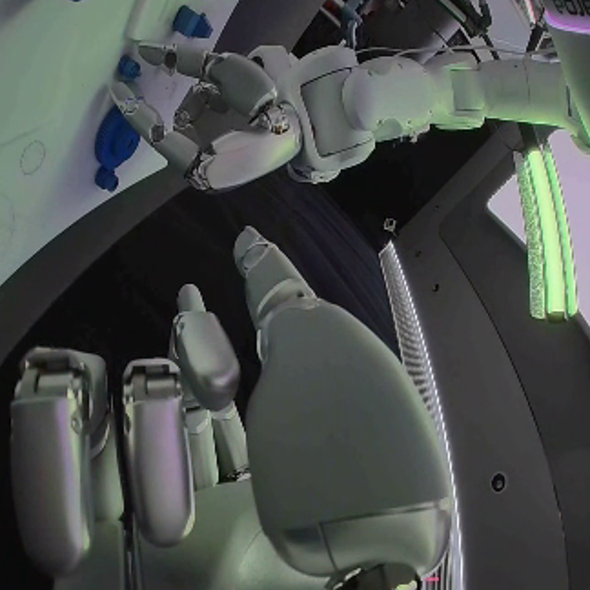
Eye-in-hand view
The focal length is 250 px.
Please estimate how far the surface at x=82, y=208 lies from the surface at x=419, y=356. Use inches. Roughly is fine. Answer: roughly 85 inches
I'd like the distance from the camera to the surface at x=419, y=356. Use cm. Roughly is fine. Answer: roughly 189 centimeters
